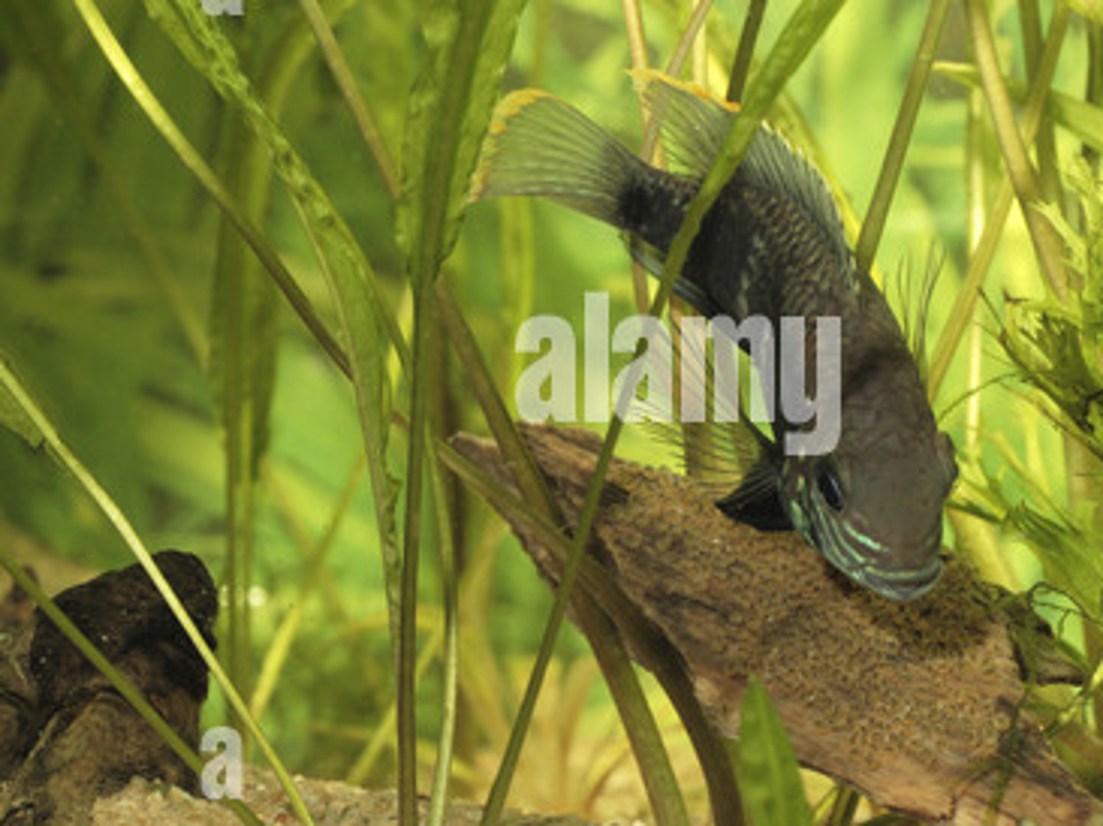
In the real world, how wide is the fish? 0.058 m
